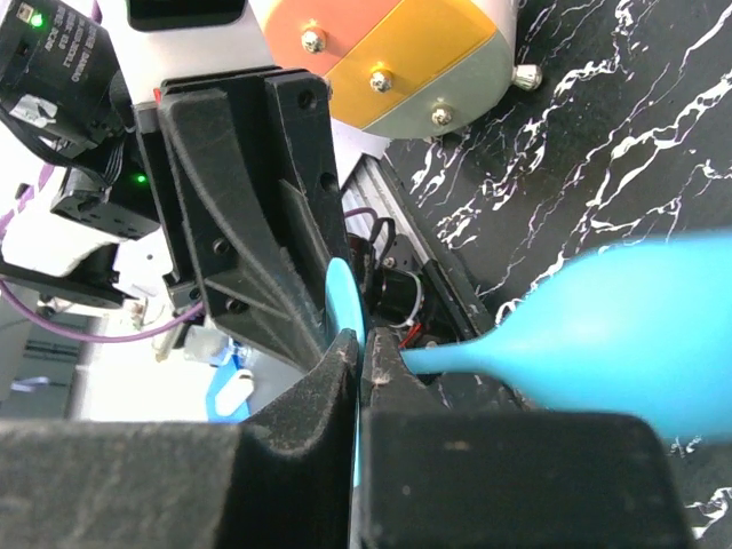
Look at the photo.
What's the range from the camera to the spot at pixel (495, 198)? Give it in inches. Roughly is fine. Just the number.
20
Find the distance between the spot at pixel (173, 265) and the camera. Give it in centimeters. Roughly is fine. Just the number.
22
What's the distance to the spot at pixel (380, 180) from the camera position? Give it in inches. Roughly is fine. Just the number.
28
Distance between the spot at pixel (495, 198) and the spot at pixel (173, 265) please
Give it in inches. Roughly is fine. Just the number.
14
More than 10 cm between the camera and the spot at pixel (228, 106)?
Yes
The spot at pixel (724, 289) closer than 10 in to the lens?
Yes
